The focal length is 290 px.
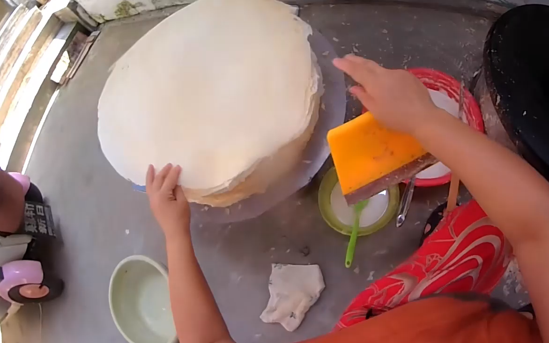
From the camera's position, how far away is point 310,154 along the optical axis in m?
0.615

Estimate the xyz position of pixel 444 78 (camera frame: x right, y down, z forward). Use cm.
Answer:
(54.2, -27.6, 76.4)

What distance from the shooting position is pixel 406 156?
0.396m

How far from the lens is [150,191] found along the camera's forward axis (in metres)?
0.489

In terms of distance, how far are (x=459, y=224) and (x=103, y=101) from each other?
78.9 centimetres

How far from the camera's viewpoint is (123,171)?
0.543 meters

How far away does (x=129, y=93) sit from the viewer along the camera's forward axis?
0.585 m

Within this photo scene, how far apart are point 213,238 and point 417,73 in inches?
34.23

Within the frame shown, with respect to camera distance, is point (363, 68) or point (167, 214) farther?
point (167, 214)

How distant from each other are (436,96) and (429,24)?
1.258 ft

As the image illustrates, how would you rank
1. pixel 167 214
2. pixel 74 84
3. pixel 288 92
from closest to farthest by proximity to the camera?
1. pixel 167 214
2. pixel 288 92
3. pixel 74 84

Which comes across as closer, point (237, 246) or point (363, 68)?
point (363, 68)

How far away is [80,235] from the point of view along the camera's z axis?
46.61 inches

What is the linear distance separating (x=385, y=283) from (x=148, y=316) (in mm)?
818

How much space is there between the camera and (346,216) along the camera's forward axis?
86.3cm

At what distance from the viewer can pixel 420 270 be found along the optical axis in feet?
1.382

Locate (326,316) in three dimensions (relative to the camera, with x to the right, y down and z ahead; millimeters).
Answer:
(145, 433, 762)

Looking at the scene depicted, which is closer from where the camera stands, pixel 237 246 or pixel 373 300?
pixel 373 300

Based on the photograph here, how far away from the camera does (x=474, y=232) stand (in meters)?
0.358

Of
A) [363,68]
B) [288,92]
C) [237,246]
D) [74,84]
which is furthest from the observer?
[74,84]

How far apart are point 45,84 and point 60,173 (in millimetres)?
990

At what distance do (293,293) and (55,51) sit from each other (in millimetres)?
2427

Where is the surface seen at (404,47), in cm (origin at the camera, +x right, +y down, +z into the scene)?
(50.2, -46.1, 94.9)
